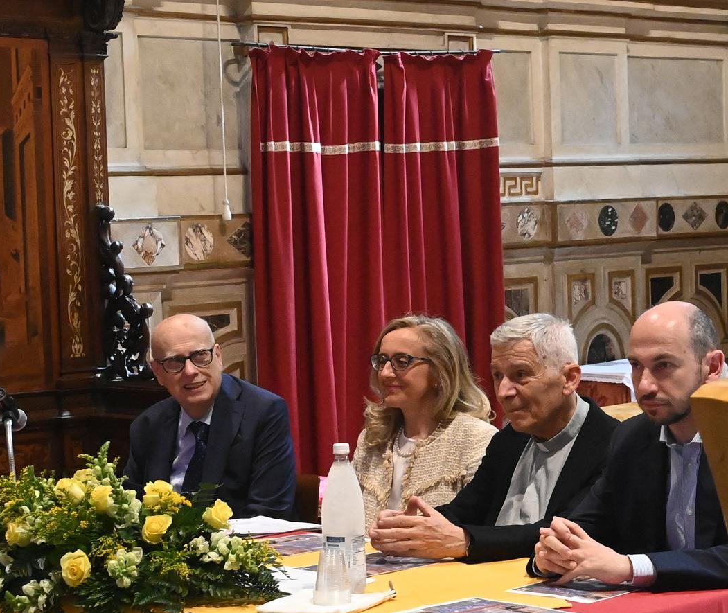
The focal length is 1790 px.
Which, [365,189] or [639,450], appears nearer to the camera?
[639,450]

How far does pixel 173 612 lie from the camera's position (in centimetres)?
349

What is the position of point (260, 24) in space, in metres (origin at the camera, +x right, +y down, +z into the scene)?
(-0.52, -1.42, 9.10)

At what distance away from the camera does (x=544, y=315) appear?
175 inches

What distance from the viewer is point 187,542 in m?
3.67

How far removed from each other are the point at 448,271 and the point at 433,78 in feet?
3.46

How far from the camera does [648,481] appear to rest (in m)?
4.01

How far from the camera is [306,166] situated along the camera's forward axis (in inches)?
362

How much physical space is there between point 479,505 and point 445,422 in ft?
1.51

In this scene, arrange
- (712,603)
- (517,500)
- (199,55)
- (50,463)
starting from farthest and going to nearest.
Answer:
(199,55) → (50,463) → (517,500) → (712,603)

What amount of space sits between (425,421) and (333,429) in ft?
13.5

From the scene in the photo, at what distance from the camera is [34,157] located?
7.72 m

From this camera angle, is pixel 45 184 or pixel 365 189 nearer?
pixel 45 184

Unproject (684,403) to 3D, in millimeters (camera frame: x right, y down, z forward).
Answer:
(704, 213, 3895)

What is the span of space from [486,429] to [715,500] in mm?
1136

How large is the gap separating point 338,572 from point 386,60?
20.7 feet

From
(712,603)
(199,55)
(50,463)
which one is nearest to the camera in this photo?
(712,603)

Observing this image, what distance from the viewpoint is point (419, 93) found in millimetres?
9730

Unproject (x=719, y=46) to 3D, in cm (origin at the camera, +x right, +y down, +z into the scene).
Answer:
(233, -171, 1168)

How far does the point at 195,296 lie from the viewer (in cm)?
887

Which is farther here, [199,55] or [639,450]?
[199,55]

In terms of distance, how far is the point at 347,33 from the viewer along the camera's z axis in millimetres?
9485

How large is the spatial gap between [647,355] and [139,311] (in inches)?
163
